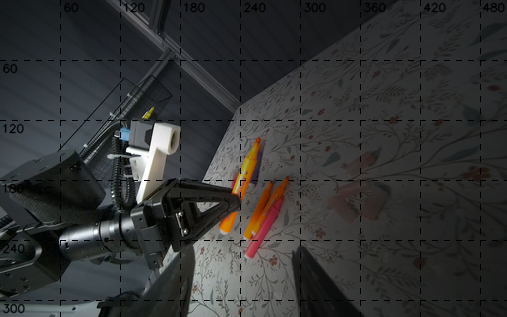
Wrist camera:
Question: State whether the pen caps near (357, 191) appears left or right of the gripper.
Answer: right

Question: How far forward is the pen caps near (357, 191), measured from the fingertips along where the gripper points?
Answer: 4.9 inches

